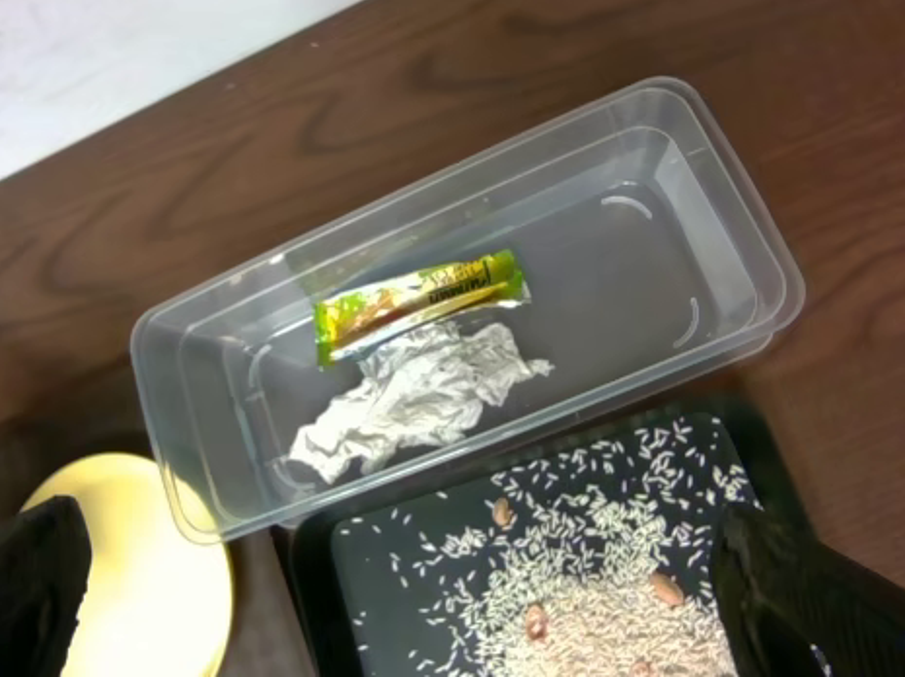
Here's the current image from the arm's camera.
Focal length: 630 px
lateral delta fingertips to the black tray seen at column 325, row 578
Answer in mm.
43 millimeters left.
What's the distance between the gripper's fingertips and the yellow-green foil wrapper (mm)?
303 millimeters.
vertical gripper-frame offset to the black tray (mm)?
241 millimeters down.
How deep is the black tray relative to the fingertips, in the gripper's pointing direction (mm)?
224 millimeters.
